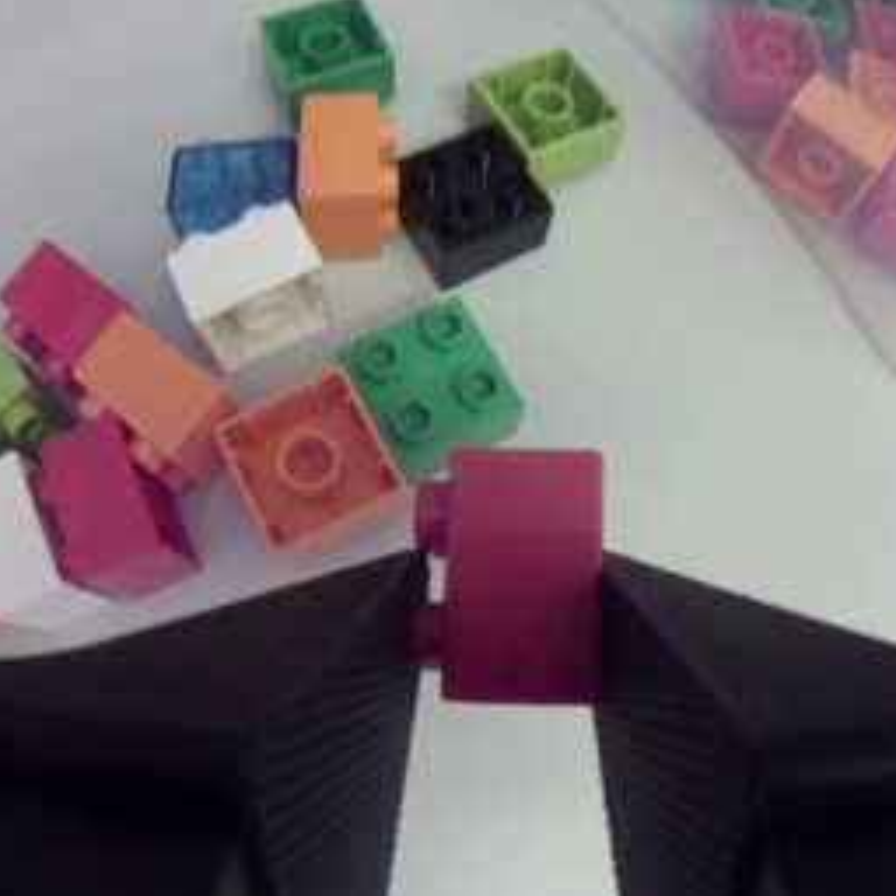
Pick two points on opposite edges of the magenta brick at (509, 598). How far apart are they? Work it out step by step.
Physical span ≈ 3.0 cm
Edges: (509, 449), (509, 701)
Apparent span = 701 - 449 = 252 px
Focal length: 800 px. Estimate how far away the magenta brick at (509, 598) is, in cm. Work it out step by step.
Depth = focal length · physical span / apparent span = 800 · 3.0 / 252 = 9.5 cm
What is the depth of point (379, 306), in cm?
20.1
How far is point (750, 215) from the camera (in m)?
0.227
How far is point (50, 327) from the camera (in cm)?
15.6
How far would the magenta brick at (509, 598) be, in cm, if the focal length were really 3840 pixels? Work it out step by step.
Depth = focal length · physical span / apparent span = 3840 · 3.0 / 252 = 45.7 cm
